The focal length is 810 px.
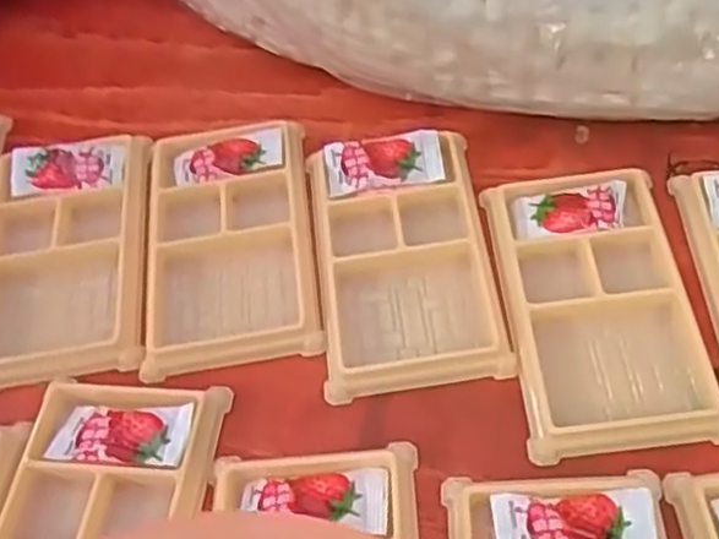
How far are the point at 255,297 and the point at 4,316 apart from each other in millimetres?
114

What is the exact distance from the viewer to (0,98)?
18.05 inches

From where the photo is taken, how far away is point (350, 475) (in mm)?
313

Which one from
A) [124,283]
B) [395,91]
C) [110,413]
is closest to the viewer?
[110,413]

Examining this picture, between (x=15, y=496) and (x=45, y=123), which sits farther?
(x=45, y=123)

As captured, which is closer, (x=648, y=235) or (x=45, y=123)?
(x=648, y=235)

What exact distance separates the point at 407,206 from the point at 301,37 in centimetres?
10.2

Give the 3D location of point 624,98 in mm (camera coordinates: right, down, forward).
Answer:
(125, -81, 380)

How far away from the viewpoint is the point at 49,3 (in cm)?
50.6

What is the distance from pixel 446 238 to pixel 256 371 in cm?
10.7

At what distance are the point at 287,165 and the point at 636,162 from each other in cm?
17.1

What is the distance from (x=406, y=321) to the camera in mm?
359

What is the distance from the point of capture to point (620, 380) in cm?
33.2

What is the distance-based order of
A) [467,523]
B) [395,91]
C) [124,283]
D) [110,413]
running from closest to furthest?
[467,523] < [110,413] < [124,283] < [395,91]

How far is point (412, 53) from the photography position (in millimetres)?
387

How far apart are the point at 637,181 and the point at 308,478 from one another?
20.2 centimetres

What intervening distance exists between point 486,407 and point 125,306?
0.166 metres

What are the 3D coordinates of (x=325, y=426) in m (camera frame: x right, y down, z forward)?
(-0.014, 0.064, 0.335)

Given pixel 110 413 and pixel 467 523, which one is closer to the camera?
pixel 467 523

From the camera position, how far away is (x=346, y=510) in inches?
11.91

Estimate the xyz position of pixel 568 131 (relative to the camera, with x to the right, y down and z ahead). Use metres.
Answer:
(0.107, -0.070, 0.410)

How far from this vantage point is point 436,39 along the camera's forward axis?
1.230 ft

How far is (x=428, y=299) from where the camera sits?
14.34 inches
